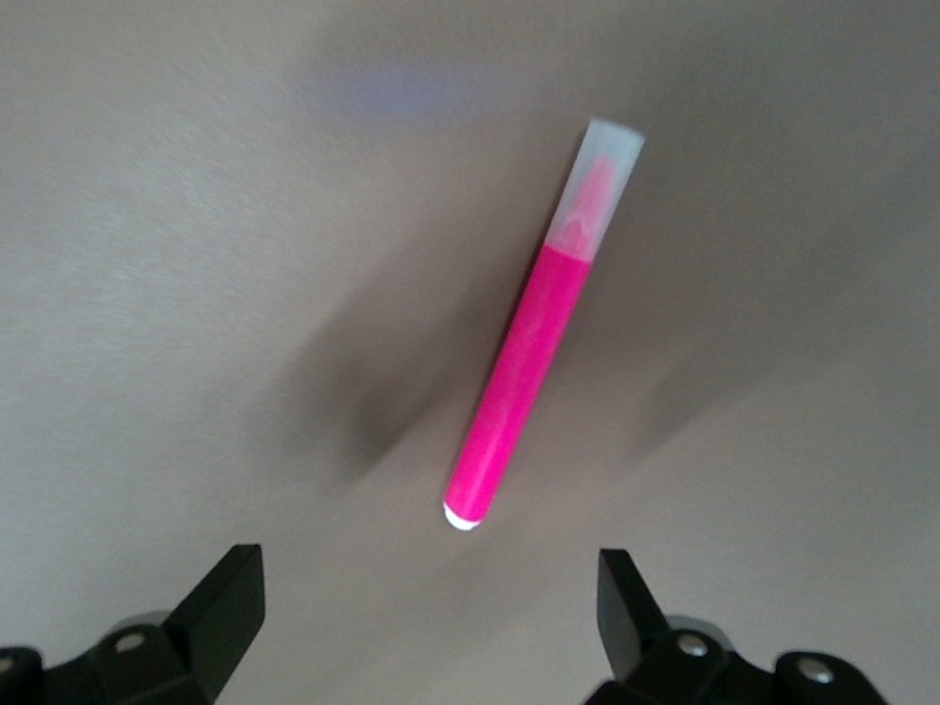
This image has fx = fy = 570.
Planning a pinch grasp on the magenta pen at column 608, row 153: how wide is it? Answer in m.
Looks like 0.015 metres.

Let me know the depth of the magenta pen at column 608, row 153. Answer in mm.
Its depth is about 151 millimetres.

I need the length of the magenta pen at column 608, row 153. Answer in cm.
About 13.4 centimetres, I think.

